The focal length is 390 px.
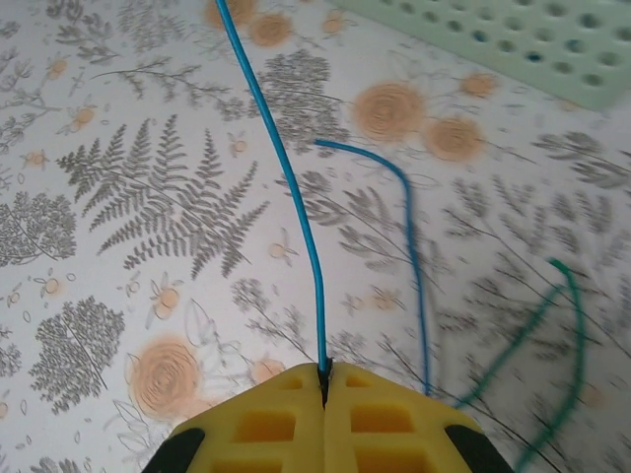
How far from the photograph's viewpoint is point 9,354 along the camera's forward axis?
225 millimetres

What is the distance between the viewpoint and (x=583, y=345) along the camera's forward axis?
0.566ft

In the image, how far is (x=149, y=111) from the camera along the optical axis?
0.261m

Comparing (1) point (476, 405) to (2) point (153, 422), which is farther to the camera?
(2) point (153, 422)

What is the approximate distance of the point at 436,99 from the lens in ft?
0.733

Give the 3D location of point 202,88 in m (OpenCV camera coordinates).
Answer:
(-0.078, -0.100, 0.259)

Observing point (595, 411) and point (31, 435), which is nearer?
point (595, 411)

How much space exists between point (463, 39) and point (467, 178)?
0.079 m

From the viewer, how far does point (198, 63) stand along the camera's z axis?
0.266 m

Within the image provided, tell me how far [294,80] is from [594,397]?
0.232m

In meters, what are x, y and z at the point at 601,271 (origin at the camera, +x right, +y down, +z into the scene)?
(0.134, 0.017, 0.180)

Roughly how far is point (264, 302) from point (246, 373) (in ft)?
0.123

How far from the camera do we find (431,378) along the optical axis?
0.180 meters

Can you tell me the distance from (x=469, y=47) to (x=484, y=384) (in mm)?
179

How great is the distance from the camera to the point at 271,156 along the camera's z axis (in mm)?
233

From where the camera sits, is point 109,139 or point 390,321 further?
point 109,139

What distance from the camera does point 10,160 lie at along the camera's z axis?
272 millimetres
